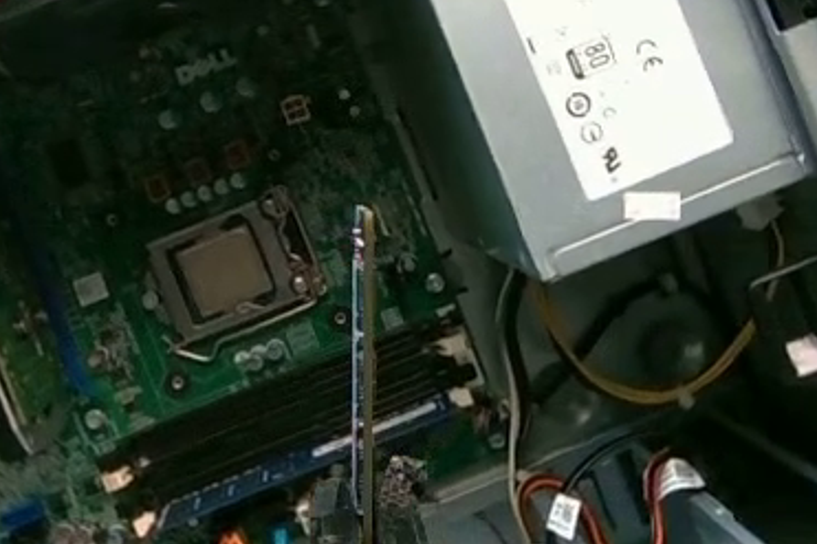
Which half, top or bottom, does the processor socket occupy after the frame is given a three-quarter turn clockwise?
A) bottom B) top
A
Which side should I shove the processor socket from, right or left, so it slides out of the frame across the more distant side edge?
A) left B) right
A
